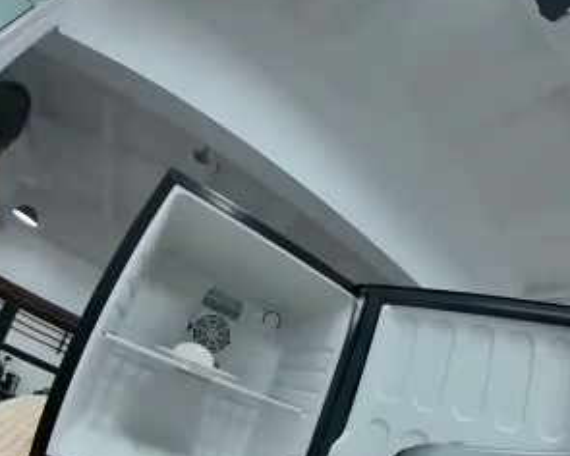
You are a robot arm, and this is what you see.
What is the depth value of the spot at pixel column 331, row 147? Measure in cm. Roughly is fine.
213 centimeters.
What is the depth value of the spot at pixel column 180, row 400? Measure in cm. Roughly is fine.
50 centimeters.
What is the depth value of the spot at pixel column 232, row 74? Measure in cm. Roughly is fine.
188 centimeters.
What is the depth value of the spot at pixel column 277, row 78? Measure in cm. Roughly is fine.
208 centimeters.
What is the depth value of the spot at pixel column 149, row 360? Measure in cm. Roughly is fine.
51 centimeters.
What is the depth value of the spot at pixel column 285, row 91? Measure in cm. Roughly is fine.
207 centimeters.
